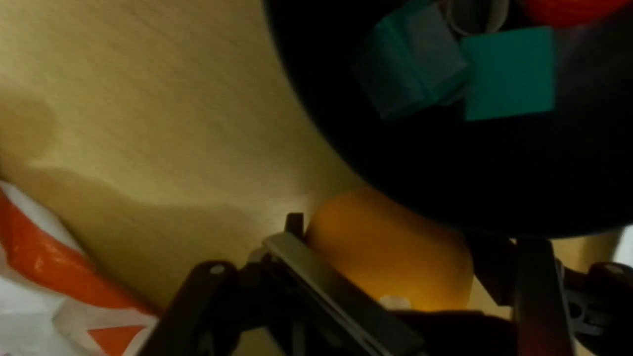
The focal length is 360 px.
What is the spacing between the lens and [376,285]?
0.393 ft

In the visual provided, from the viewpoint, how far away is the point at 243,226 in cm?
19.8

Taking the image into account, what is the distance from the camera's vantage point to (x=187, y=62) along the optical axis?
0.170 m

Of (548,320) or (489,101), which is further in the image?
(489,101)

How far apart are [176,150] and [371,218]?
111 mm

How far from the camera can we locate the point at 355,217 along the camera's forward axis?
0.129m

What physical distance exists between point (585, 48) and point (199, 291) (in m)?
0.179

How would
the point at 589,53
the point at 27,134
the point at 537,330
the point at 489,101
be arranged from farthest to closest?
1. the point at 27,134
2. the point at 589,53
3. the point at 489,101
4. the point at 537,330

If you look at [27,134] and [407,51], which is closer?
[407,51]

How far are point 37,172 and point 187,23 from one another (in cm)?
11.5

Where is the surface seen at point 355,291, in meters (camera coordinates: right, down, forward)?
(0.009, 0.028, 0.090)

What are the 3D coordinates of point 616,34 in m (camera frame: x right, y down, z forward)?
(0.123, -0.060, 0.150)

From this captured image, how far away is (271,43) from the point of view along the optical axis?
0.166 metres

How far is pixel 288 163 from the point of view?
18.5cm

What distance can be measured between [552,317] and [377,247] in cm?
5.3

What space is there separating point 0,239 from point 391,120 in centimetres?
19.7

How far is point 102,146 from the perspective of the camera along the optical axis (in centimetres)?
18.6

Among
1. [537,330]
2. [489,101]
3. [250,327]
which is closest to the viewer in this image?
[537,330]

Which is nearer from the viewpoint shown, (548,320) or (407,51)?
(548,320)

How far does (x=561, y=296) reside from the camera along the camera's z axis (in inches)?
3.62

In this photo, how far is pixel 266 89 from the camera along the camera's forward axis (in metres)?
0.173

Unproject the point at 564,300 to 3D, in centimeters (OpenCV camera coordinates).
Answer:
(6.1, 3.0, 9.1)

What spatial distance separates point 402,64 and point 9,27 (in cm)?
18.0
